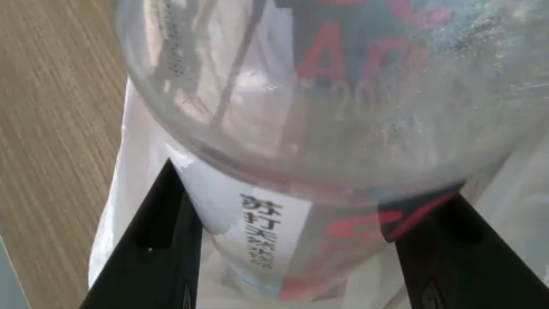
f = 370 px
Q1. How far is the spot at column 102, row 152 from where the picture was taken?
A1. 26.1 centimeters

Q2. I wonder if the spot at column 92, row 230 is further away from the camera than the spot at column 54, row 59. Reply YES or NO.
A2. NO

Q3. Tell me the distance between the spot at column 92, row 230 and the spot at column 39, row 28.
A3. 18.1 centimeters

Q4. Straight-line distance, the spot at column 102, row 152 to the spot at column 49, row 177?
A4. 4.0 centimeters

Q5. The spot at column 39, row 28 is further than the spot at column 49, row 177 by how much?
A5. 4.2 centimeters

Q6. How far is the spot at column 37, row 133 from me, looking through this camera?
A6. 26.3 centimeters

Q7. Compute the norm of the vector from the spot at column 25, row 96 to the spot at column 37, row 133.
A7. 3.5 centimeters

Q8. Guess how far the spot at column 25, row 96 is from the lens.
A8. 27.2 centimeters

